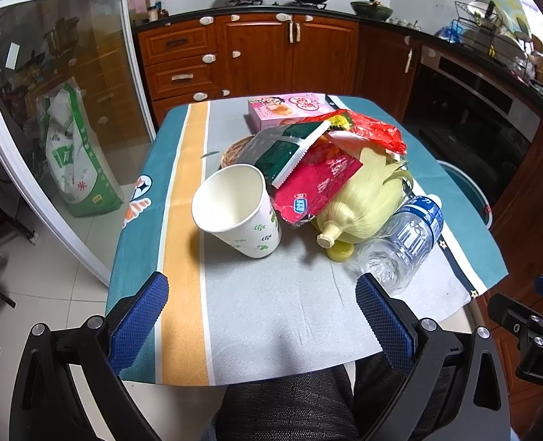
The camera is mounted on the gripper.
[INFO] camera range to the table @ (267, 306) (centimeters): 22
[INFO] the green sack @ (75, 163) camera depth (centimeters): 67
[INFO] estimated depth of the tipped paper cup @ (235, 210) (centimeters): 23
[INFO] nearest to cam (the husked corn cob @ (364, 199)|the red plastic bag @ (372, 129)): husked corn cob
[INFO] excess range of the green wrapper @ (286, 148) relative to the empty plastic bottle @ (404, 240) (centimeters): 8
[INFO] d(the green sack @ (75, 163), the table @ (267, 306)) (centimeters): 97
[INFO] depth at the pink box @ (289, 109) (centimeters): 39
[INFO] the point at (212, 62) depth estimate (centimeters): 98
